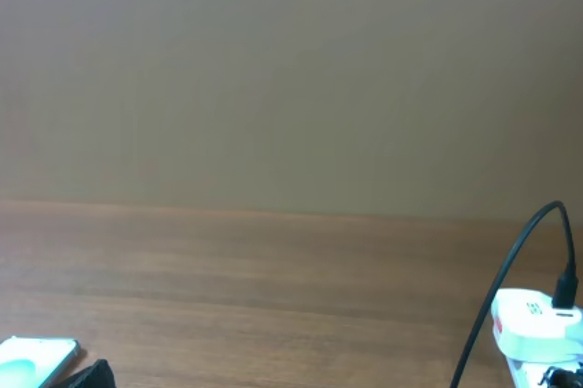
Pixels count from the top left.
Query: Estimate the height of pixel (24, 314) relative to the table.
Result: Its height is 0 mm.
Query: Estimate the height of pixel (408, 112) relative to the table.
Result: It's 150 mm up.
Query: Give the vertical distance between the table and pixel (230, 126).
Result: It's 124 mm up.
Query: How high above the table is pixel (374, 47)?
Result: Its height is 229 mm.
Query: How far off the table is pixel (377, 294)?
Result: Its height is 0 mm.
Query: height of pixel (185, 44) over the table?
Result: It's 229 mm up.
